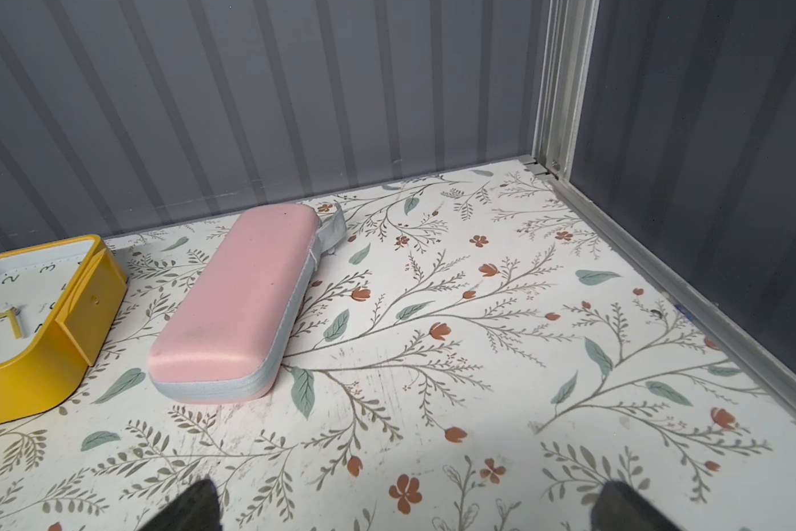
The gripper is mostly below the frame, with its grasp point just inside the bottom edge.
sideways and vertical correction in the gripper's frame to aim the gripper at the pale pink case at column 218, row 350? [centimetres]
Left 11.5 centimetres and down 4.5 centimetres.
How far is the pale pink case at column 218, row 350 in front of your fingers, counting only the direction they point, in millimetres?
About 121 millimetres.
